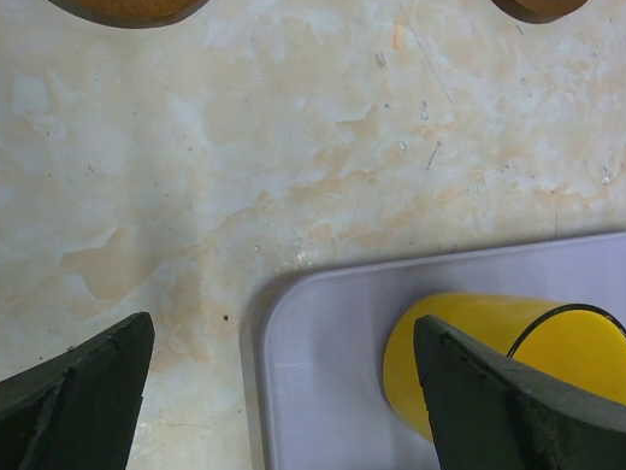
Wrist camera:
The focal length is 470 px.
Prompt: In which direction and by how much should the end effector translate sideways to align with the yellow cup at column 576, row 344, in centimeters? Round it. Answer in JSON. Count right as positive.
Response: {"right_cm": 14}

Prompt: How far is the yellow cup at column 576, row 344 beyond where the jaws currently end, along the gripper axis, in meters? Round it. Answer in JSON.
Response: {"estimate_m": 0.03}

